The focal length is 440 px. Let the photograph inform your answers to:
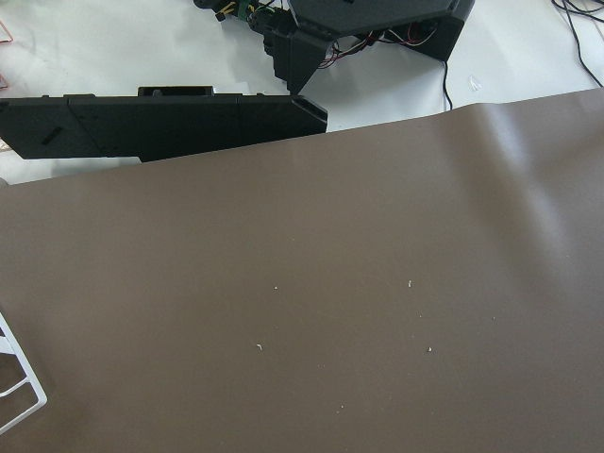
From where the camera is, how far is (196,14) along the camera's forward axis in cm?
73.0

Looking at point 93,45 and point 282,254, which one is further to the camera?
point 93,45

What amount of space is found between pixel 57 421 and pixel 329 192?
0.364m

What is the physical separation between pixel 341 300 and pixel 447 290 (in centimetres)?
12.0

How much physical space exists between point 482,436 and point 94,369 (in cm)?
39.2

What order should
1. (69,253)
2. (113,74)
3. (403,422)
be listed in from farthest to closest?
(113,74)
(69,253)
(403,422)

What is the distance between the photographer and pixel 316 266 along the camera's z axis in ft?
1.595

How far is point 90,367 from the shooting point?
0.437 meters

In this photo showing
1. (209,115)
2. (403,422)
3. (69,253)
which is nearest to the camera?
(403,422)

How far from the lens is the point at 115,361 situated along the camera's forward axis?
1.444 ft

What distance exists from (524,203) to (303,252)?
27.4cm

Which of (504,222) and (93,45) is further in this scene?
(93,45)

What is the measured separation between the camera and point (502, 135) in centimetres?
55.8

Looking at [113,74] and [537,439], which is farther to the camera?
[113,74]

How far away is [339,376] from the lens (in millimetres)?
448

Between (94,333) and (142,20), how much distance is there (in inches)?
20.78

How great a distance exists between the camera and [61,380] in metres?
0.431

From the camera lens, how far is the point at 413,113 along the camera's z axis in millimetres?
691

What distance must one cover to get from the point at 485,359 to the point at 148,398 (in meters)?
0.347

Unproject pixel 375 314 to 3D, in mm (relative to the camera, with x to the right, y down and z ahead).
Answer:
(78, 92, 471)

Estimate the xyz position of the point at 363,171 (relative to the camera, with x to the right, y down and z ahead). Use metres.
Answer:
(0.074, -0.070, 0.530)

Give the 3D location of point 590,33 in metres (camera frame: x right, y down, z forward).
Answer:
(0.515, -0.350, 0.779)

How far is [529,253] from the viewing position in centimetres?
50.7
